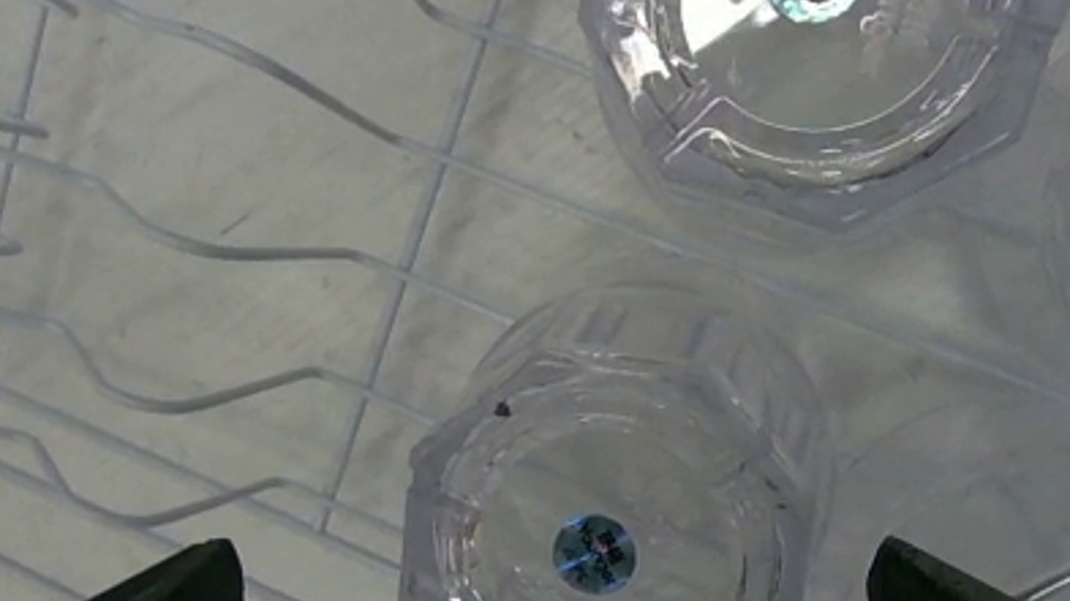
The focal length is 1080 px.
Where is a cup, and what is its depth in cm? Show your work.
Position in the image: (597, 556)
Endpoints: (414, 473), (809, 548)
Span in pixels = sqrt((809 - 414)**2 + (548 - 473)**2) = 402 px
True span ~ 6.2 cm
Distance from the camera = focal length * true span / span in pixels = 1080 * 6.2 / 402 = 16.7 cm
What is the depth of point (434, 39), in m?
0.266
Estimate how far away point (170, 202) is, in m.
0.291
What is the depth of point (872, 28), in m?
0.145
